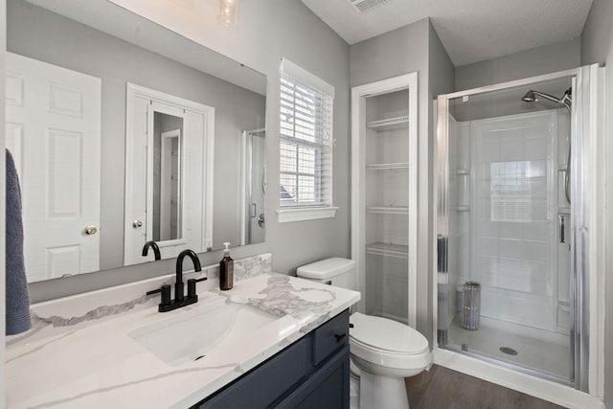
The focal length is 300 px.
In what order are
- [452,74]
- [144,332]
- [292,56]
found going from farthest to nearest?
[452,74] → [292,56] → [144,332]

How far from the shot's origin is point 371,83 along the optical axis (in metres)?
2.45

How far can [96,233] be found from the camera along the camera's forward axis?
103 cm

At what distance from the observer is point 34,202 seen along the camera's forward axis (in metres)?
0.89

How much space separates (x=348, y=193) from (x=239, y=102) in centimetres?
130

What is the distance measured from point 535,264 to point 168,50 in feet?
9.15

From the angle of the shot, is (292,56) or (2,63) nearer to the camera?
(2,63)

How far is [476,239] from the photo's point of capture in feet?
8.18

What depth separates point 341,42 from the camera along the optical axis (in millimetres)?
2471

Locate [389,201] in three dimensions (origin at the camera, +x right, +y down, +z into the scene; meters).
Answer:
(0.79, -0.03, 2.86)

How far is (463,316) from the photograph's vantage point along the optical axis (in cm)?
246

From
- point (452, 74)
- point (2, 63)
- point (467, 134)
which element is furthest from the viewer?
point (452, 74)

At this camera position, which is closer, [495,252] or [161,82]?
[161,82]

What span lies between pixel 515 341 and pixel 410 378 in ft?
3.01

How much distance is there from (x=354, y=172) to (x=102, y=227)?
1895 millimetres

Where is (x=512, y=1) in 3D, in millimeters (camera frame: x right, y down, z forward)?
(1412, -1389, 2041)

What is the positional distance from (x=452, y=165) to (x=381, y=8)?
127 cm

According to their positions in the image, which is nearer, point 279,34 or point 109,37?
point 109,37

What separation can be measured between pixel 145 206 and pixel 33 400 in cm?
67

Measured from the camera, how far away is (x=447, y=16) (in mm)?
2199

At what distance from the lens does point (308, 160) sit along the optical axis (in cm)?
212

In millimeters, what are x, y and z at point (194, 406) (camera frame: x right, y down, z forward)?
(-253, 459, 678)

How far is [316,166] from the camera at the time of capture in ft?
7.29
